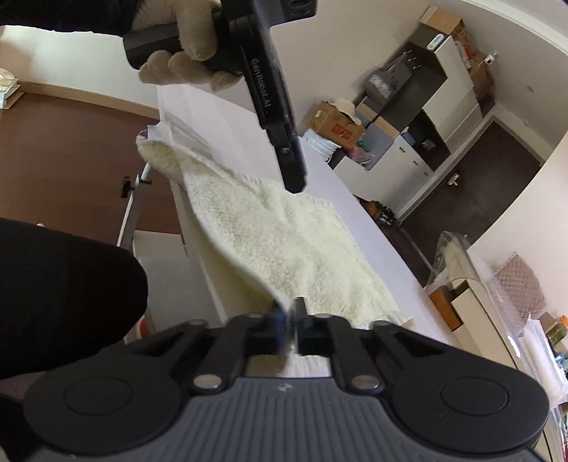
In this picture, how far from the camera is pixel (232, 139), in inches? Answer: Estimated at 14.3 in.
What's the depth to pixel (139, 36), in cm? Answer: Depth: 16.8 cm.
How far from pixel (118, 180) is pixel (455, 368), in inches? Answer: Roughly 53.8 in in a straight line.
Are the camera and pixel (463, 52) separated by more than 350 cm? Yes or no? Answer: No
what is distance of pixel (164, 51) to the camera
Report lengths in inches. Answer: It's roughly 6.7 in from the lens.
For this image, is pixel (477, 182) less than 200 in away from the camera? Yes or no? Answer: Yes
